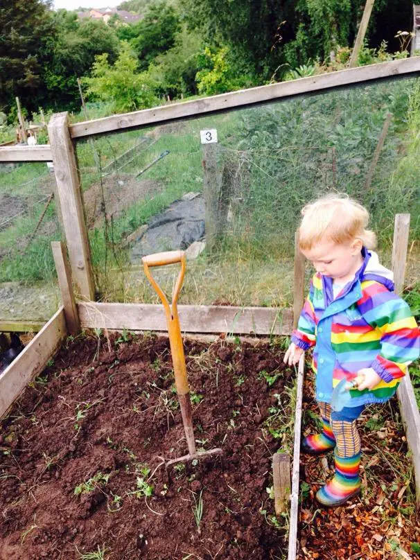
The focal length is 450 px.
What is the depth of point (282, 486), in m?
1.876
